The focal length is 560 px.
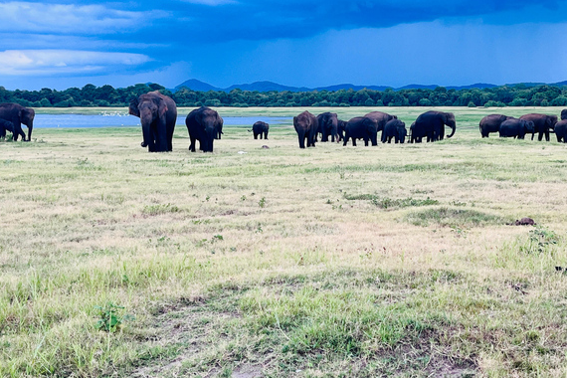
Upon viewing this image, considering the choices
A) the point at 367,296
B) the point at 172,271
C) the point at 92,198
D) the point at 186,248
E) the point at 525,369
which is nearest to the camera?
the point at 525,369

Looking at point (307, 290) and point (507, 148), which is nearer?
point (307, 290)

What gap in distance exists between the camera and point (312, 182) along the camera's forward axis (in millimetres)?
15411

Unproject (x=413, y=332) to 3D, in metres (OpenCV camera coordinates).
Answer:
(1.10, 1.22, 4.78)

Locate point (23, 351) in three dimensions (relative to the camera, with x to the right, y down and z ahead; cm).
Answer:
(-204, 128, 462)

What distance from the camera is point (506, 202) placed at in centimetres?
1200

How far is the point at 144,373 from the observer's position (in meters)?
4.36

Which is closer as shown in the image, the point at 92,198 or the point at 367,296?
the point at 367,296

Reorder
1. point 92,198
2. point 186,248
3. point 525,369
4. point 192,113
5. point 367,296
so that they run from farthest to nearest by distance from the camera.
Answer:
point 192,113 > point 92,198 > point 186,248 > point 367,296 > point 525,369

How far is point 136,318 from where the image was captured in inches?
209

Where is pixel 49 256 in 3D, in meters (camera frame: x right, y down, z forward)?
(-3.13, 0.90, 7.82)

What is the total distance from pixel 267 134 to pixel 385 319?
38950mm

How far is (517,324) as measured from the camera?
4.82 m

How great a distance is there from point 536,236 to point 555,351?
4.27 m

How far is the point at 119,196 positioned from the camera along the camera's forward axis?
1293 centimetres

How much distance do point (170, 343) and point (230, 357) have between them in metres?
0.61

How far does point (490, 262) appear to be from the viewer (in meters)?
6.83

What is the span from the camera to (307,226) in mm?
9696

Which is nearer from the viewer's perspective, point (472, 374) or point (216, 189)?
point (472, 374)

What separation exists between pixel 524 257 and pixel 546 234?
5.06 feet

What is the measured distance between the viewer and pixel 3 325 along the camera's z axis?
5231 millimetres

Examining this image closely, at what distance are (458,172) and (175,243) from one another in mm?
11498

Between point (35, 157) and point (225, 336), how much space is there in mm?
20872
